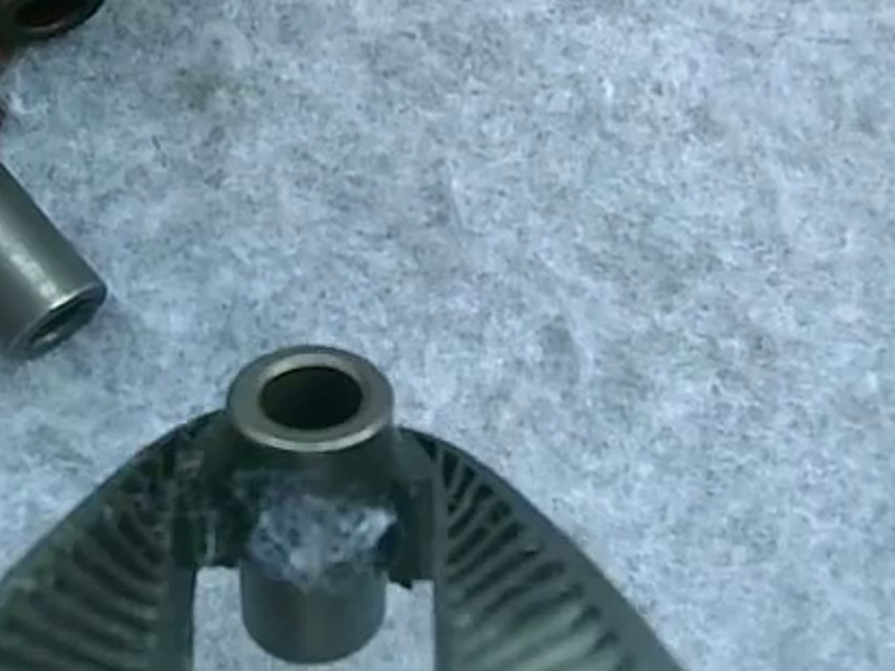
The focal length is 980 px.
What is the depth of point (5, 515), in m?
0.154
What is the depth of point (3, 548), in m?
0.153
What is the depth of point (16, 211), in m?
0.149
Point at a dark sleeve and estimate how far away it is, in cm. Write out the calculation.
Pixel: (309, 400)
Edges: (290, 349), (353, 653)
Apparent size = sqrt((353 - 290)**2 + (653 - 349)**2) = 310 px
Actual size ~ 3.7 cm
Depth = focal length * actual size / apparent size = 980 * 3.7 / 310 = 11.7 cm
